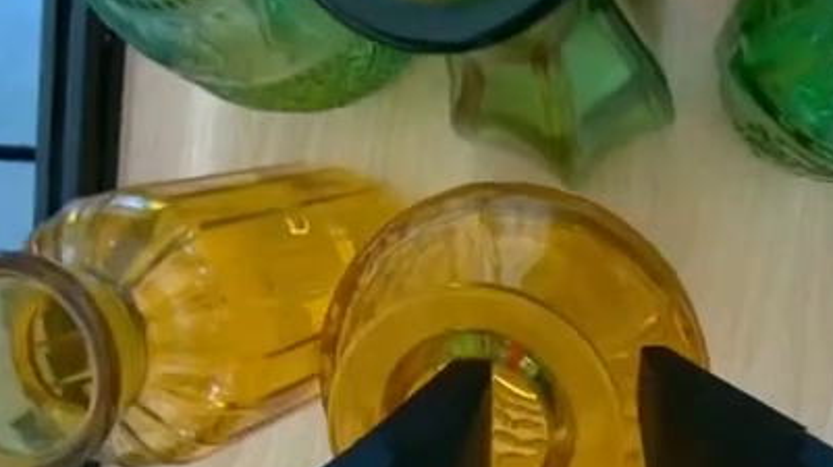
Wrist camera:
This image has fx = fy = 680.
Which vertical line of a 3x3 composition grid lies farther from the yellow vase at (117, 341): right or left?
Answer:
Right
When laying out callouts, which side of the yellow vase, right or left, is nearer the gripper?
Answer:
Right
